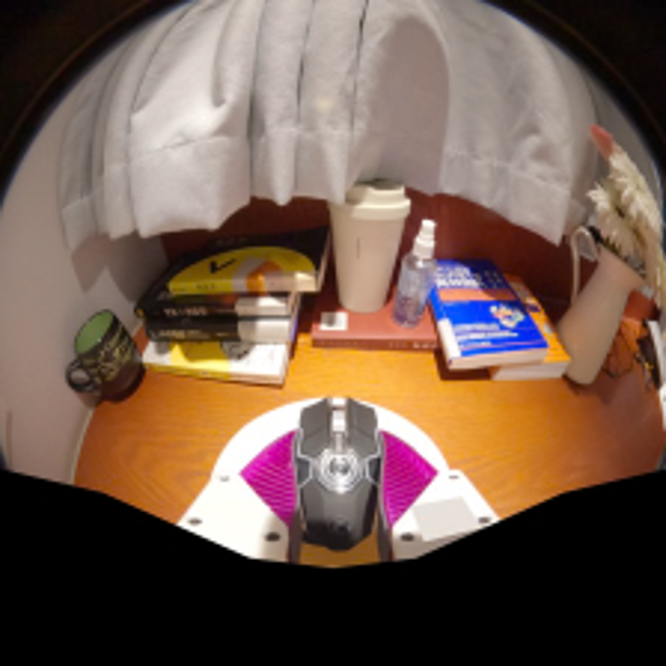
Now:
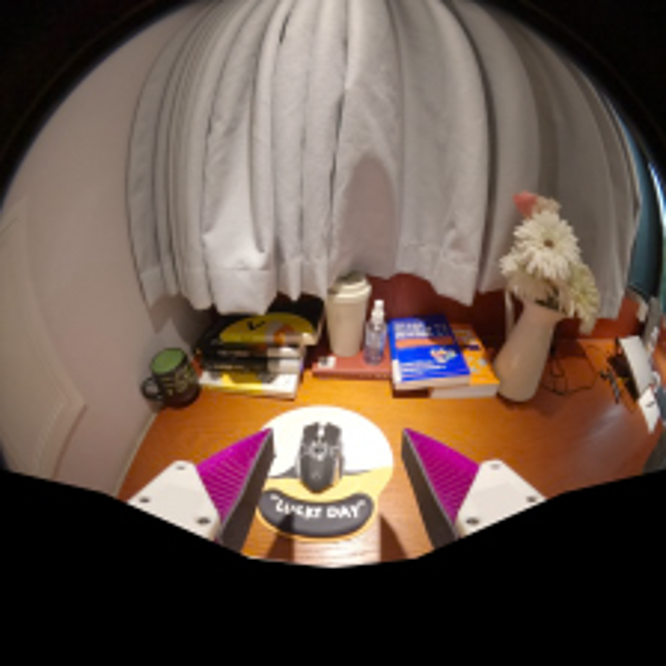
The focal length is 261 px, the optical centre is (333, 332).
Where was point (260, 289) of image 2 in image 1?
[209, 175]
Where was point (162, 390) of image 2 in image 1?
[90, 378]
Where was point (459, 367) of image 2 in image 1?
[533, 335]
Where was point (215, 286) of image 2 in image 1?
[135, 188]
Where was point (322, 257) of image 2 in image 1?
[340, 125]
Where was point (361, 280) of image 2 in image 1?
[396, 188]
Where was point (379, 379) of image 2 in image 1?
[418, 350]
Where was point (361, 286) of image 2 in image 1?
[397, 195]
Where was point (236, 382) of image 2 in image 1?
[190, 358]
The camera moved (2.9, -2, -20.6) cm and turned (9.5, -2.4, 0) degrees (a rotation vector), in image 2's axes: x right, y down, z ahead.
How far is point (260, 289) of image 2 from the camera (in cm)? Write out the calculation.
Match in image 1: (209, 175)
Lens distortion: too large to triangulate
Estimated depth ≈ 36.0 cm
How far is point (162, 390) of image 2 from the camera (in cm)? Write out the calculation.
Match in image 1: (90, 378)
Lens distortion: too large to triangulate
Estimated depth ≈ 41.8 cm
